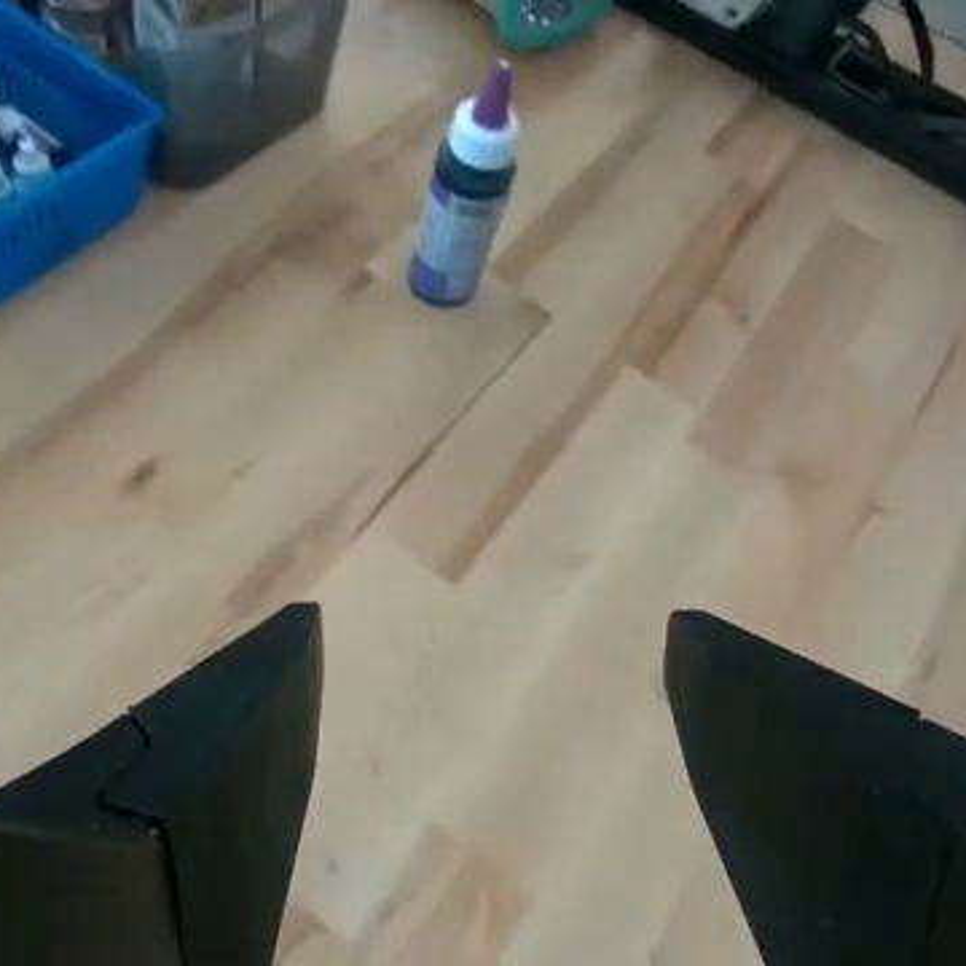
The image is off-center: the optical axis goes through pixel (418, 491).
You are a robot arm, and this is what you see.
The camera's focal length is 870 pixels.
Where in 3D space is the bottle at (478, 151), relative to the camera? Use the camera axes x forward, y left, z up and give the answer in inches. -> [13.9, -1.0, 5.4]
